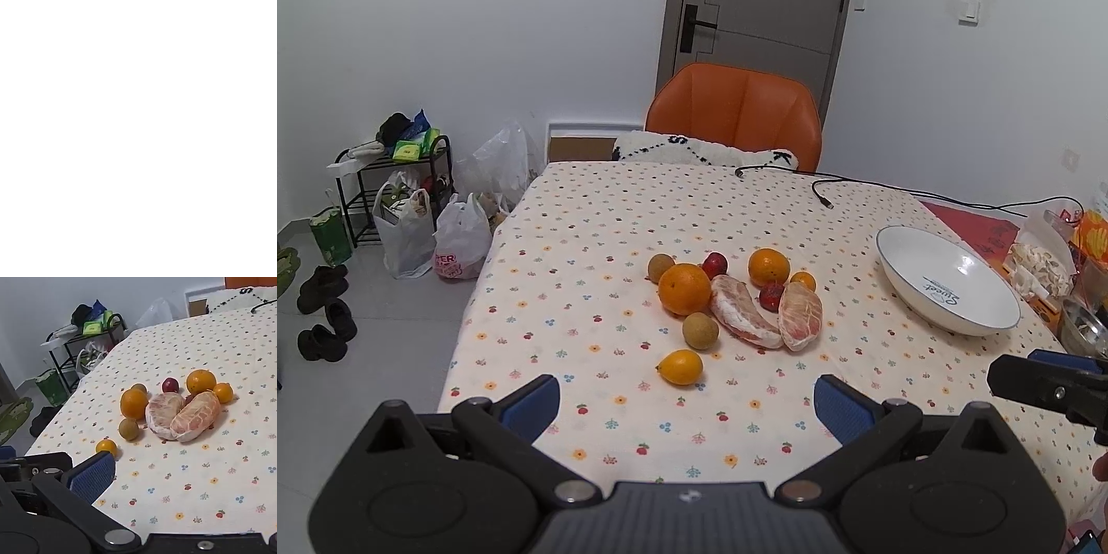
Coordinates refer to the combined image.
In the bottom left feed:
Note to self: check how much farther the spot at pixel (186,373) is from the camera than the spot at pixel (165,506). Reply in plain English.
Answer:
Depth difference is 185 mm.
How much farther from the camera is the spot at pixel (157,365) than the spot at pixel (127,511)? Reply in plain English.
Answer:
Looks like 237 mm.
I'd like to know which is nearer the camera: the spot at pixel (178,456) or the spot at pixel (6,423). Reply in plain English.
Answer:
Going with the spot at pixel (178,456).
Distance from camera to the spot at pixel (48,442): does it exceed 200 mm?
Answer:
Yes
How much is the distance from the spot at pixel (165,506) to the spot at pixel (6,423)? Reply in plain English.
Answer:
It's about 2571 mm.
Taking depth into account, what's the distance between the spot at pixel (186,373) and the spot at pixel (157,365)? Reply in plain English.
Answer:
Around 80 mm, point to point.
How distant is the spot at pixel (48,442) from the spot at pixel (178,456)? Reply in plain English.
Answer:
Best guess: 225 mm.
